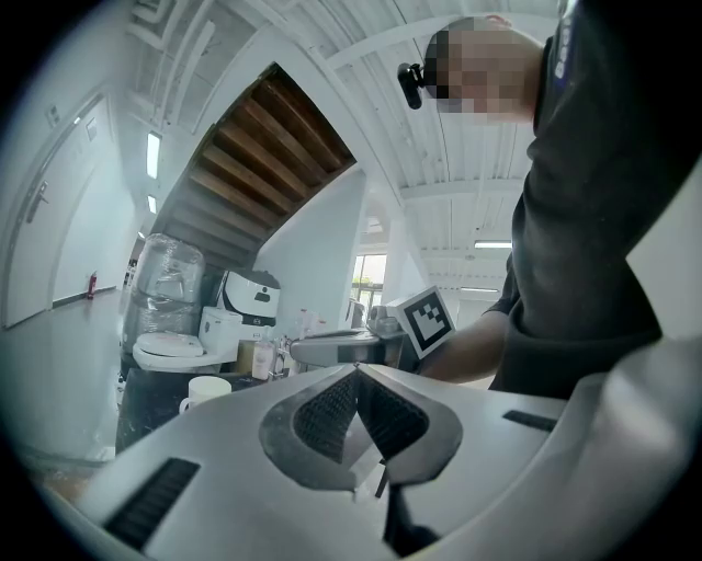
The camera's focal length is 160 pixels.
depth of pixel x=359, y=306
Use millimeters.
2066 mm
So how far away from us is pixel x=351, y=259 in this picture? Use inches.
58 in
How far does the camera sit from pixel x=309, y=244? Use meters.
1.72 m
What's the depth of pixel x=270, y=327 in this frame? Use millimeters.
1496 mm
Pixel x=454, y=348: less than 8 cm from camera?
No
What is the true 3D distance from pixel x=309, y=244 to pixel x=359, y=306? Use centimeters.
96 cm
